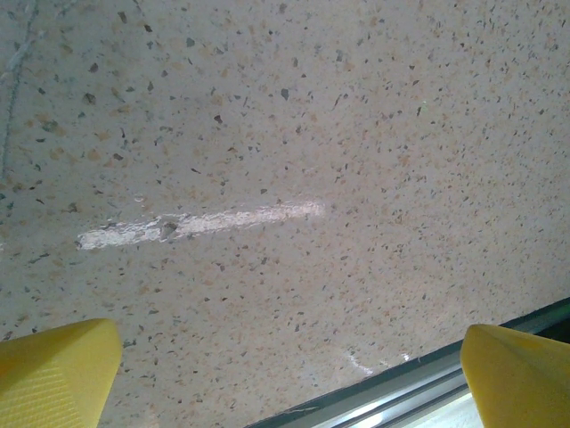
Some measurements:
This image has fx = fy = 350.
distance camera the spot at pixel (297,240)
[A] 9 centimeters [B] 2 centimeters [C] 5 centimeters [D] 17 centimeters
[D]
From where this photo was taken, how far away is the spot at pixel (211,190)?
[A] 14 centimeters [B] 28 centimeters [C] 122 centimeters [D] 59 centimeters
[A]
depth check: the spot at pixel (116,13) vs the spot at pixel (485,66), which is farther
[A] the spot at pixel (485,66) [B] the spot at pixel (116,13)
[A]
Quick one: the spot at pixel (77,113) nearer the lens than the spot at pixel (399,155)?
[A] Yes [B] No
[A]
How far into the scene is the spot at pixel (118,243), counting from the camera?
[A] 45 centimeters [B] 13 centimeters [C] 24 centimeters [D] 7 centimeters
[B]
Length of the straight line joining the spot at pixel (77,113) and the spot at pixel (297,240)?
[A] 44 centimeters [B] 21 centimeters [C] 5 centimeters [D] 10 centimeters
[D]
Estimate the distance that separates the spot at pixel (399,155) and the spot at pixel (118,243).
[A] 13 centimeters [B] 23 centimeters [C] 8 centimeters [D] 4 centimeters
[A]
